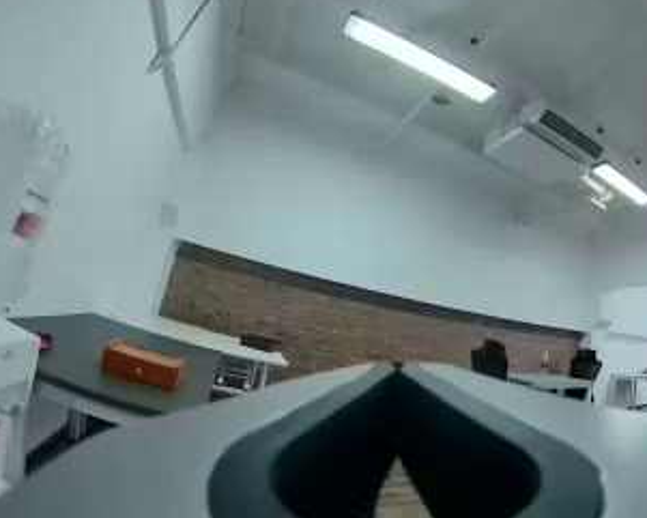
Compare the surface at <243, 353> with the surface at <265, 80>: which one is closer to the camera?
The surface at <243, 353>

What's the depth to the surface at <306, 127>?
2.80 m

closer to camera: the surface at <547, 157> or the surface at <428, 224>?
The surface at <547, 157>

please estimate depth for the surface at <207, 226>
2.53 m

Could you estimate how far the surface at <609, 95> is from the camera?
1.79 m

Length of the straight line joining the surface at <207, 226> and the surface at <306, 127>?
1.21 m

